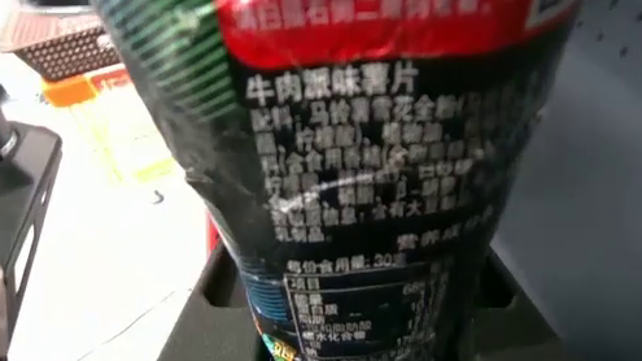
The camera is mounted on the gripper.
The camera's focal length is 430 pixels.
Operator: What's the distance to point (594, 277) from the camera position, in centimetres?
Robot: approx. 20.8 centimetres
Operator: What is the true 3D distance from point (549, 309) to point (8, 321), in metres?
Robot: approx. 0.408 metres
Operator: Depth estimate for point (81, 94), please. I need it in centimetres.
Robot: approx. 70.5 centimetres
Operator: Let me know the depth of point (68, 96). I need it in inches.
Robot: approx. 27.7 inches
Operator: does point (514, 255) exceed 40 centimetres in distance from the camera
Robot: no
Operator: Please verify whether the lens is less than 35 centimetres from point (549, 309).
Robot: yes
